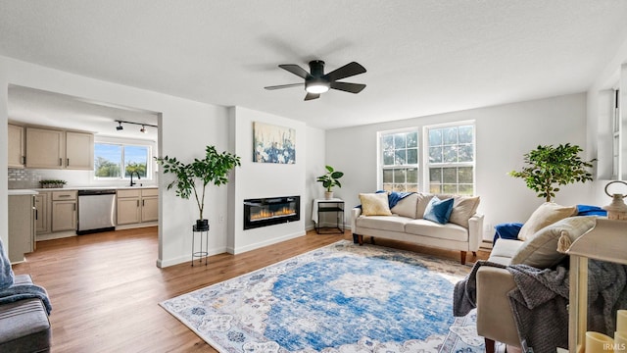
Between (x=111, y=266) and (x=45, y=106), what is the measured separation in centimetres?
265

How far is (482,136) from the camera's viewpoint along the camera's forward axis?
4426 millimetres

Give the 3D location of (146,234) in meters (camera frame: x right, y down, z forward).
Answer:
(-3.52, 1.23, 5.59)

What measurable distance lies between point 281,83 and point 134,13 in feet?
5.28

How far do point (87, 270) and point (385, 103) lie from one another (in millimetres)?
4713

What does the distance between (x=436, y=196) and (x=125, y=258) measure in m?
5.00

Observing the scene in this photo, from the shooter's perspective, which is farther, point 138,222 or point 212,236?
point 138,222

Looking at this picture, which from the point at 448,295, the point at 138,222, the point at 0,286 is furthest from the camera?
the point at 138,222

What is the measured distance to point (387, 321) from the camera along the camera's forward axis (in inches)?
87.8

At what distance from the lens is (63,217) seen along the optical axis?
17.4 ft

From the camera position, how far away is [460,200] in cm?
407

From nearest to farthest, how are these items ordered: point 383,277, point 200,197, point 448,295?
point 448,295, point 383,277, point 200,197

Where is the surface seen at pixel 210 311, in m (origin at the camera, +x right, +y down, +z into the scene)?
(-0.93, 1.21, 2.38)

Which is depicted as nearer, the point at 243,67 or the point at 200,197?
the point at 243,67

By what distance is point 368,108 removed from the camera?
14.3 ft

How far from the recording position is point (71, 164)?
571 cm

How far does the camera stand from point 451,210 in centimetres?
406

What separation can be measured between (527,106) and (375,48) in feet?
10.5

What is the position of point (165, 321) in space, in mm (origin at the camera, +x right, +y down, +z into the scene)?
(-1250, 1217, 2232)

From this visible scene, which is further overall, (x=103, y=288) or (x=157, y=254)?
(x=157, y=254)

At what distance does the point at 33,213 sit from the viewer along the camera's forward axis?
13.3 ft

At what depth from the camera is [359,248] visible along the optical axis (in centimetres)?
441

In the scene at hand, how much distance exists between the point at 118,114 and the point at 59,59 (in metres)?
2.21
